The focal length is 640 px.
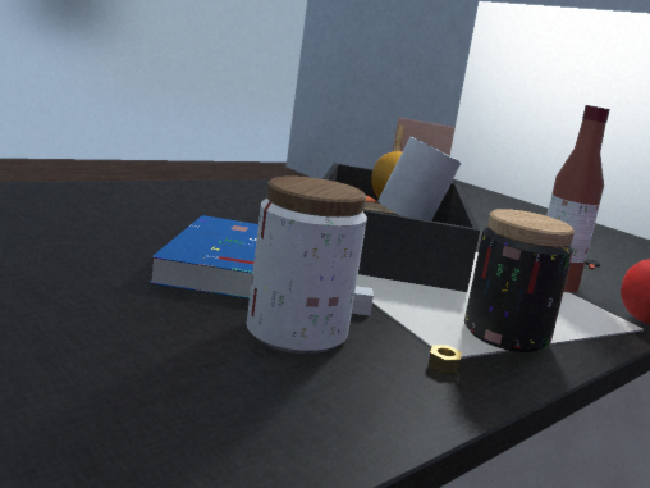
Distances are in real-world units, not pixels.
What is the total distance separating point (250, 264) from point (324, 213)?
172 millimetres

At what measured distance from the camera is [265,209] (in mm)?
522

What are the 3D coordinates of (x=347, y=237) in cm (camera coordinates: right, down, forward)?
(1.8, -0.5, 51.4)

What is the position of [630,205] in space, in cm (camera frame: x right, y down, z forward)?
(59.7, -7.5, 120.6)

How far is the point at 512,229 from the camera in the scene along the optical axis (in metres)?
0.57

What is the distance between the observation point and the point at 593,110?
74.0cm

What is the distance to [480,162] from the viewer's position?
57.88 inches

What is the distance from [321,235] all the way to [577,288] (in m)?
0.44

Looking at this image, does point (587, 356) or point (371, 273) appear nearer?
point (587, 356)

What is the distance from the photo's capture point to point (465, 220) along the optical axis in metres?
0.80

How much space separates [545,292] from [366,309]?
0.17 meters

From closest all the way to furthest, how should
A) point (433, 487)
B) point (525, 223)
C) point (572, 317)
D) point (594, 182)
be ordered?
1. point (433, 487)
2. point (525, 223)
3. point (572, 317)
4. point (594, 182)

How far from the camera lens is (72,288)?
607 millimetres

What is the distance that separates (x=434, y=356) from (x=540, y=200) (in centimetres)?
92.1

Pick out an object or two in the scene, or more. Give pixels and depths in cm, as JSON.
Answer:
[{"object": "bottle", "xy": [581, 190], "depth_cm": 75.0}, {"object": "jar", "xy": [518, 279], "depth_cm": 56.8}, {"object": "book", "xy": [209, 258], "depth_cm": 65.4}]

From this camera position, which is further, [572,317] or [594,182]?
[594,182]

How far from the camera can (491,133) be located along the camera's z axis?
143.9 cm

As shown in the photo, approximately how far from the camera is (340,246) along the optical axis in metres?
0.51
